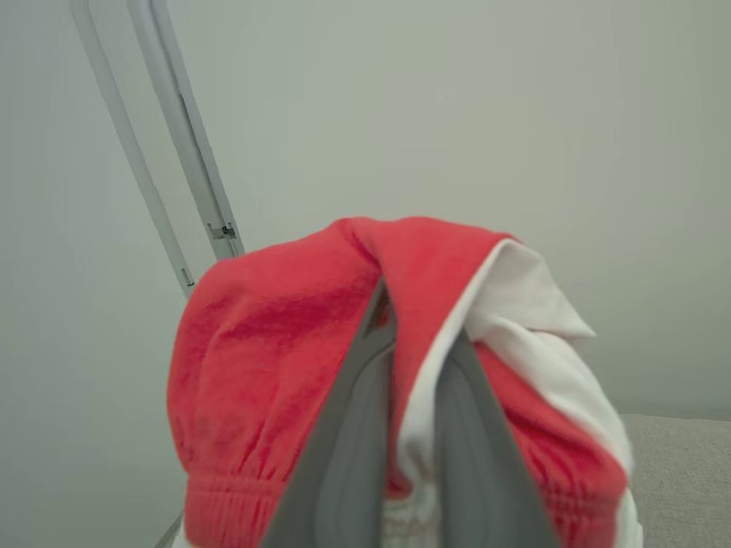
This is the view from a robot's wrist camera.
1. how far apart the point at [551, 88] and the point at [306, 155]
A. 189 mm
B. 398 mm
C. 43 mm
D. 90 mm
B.
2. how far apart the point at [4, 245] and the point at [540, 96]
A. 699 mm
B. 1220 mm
A.
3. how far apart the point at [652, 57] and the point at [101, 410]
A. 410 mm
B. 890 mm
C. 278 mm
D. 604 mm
B.
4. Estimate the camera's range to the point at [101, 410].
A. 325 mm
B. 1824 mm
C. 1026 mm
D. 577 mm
D.
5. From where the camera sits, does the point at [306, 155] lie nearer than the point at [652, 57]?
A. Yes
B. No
B.
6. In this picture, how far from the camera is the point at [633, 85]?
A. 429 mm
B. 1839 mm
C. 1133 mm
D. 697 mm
A.
